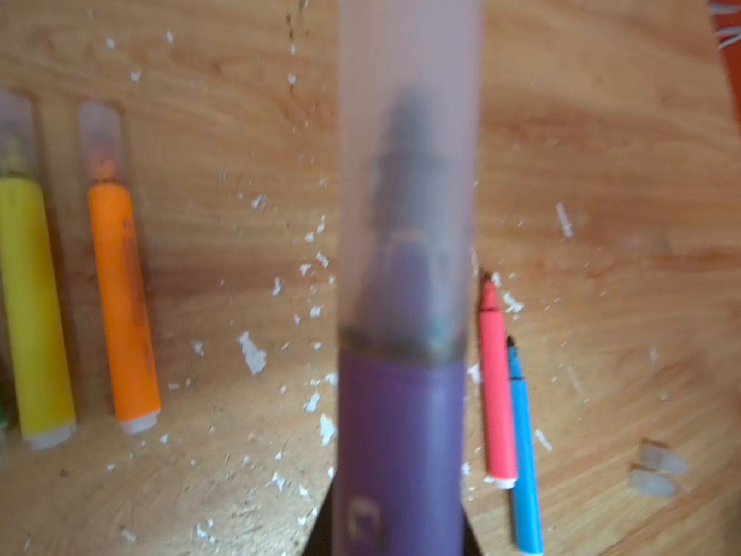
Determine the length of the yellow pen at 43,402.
About 0.138m.
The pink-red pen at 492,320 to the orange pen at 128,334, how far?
0.198m
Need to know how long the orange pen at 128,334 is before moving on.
Maybe 0.138m.
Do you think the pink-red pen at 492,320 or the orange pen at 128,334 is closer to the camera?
It looks like the orange pen is nearer.
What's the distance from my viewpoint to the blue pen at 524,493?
That's 0.226m.
